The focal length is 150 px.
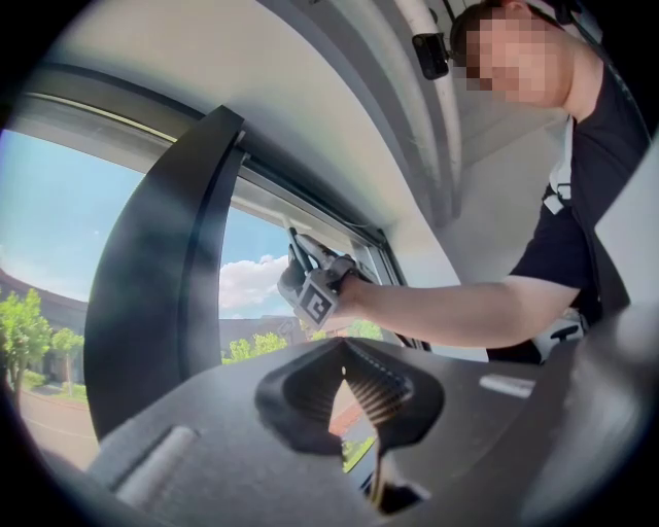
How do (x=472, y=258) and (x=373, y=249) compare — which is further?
(x=472, y=258)

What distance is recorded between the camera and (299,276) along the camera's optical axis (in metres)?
0.268

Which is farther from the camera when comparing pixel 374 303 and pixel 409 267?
pixel 409 267

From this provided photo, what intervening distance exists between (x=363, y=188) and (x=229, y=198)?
513 millimetres

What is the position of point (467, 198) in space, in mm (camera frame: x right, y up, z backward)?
(1438, 685, -1302)

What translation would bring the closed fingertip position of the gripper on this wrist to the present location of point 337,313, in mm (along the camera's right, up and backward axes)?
(-4, -25, -119)

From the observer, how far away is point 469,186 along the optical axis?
128.0 cm

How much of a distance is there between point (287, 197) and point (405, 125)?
2.147ft

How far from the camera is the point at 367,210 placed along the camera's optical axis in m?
0.715

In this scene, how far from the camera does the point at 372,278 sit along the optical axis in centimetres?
26.8

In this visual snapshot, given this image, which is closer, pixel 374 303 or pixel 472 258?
pixel 374 303

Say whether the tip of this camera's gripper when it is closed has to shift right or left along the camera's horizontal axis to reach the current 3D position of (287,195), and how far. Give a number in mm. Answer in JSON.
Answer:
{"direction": "left", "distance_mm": 135}

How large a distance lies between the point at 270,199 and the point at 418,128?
2.462 feet

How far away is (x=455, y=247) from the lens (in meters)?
1.358

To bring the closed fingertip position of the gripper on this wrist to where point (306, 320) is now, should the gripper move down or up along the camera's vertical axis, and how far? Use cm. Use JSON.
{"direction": "down", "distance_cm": 2.9}

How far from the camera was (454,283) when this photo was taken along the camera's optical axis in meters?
0.613

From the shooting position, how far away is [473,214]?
1.274 m

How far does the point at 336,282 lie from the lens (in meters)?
0.225

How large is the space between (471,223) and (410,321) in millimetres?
1767

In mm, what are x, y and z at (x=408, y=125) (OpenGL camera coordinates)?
(342, 633, -541)

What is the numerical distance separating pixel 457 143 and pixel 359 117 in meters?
0.765

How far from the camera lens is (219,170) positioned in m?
0.193

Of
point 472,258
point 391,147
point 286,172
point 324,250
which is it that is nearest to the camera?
point 324,250

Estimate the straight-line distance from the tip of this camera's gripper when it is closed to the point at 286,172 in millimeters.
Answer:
394

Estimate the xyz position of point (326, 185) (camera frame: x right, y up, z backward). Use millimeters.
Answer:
(-27, 278, -538)

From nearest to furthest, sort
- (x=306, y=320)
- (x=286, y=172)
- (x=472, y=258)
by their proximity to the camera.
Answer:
1. (x=306, y=320)
2. (x=286, y=172)
3. (x=472, y=258)

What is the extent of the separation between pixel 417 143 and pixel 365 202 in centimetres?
45.3
